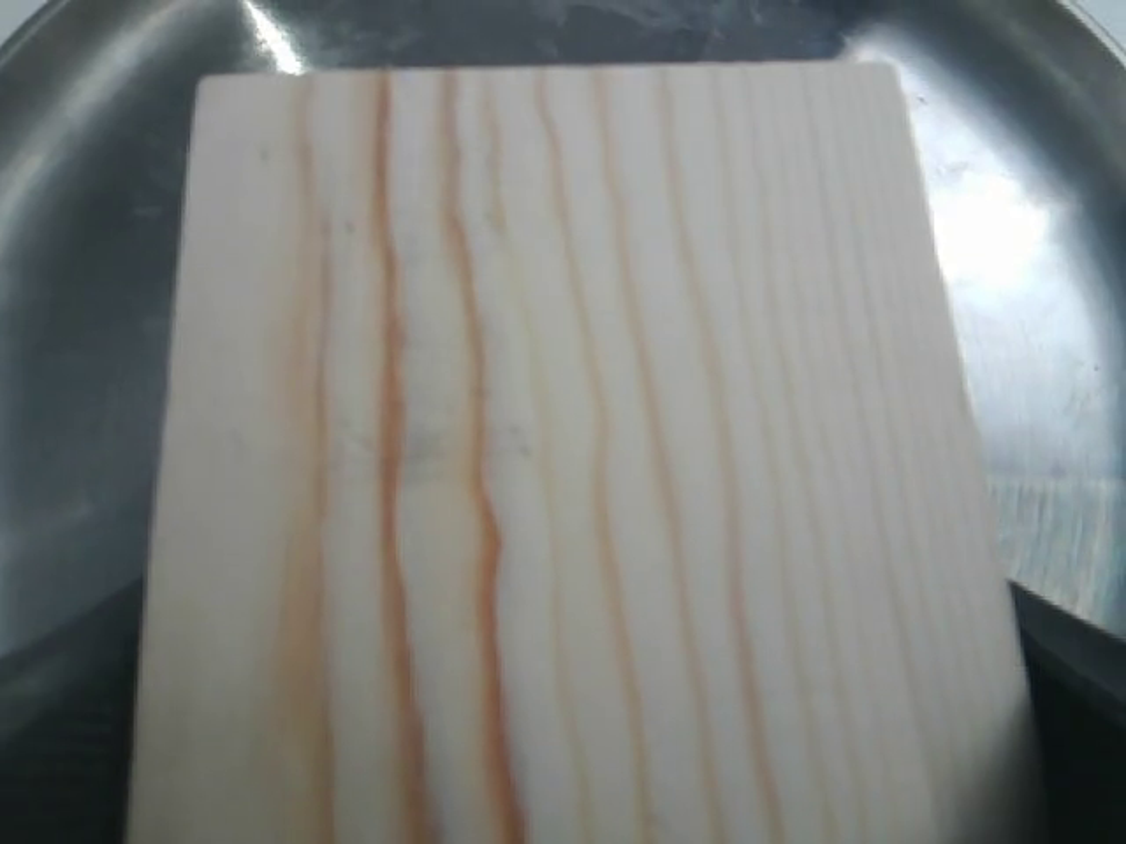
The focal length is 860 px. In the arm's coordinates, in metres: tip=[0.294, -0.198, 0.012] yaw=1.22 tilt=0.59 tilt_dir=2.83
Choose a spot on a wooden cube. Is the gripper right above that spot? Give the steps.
Wooden cube: at (565, 475)
Where the gripper would land: (571, 613)
Gap right in the image ≈ 0.000 m
Gap up in the image ≈ 0.013 m
Image right, in the arm's axes = (cos(yaw), sin(yaw)) = (cos(1.22), sin(1.22)) = (0.344, 0.939)
Image up, in the arm's axes = (-sin(yaw), cos(yaw)) = (-0.939, 0.344)
Move = gap right * image right + gap up * image up = 0.000 * (0.344, 0.939) + 0.013 * (-0.939, 0.344) = (-0.012, 0.004) m
Target = tip + move = (0.294, -0.198) + (-0.012, 0.004) = (0.282, -0.194) m
Distance to move = sqrt((-0.012)^2 + 0.004^2) = 0.013 m
Lined up (within 0.02 m)? 0.013 < 0.02, so yes
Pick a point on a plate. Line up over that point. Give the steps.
Plate: at (1038, 350)
Where the gripper would land: (571, 613)
Gap right in the image ≈ 0.086 m
Gap up in the image ≈ 0.046 m
Image right, in the arm's axes = (cos(yaw), sin(yaw)) = (cos(1.22), sin(1.22)) = (0.344, 0.939)
Image up, in the arm's axes = (-sin(yaw), cos(yaw)) = (-0.939, 0.344)
Move = gap right * image right + gap up * image up = 0.086 * (0.344, 0.939) + 0.046 * (-0.939, 0.344) = (-0.014, 0.097) m
Target = tip + move = (0.294, -0.198) + (-0.014, 0.097) = (0.280, -0.101) m
Distance to move = sqrt((-0.014)^2 + 0.097^2) = 0.098 m
Lined up to begin with (within 0.02 m)? 0.098 >= 0.02, so no
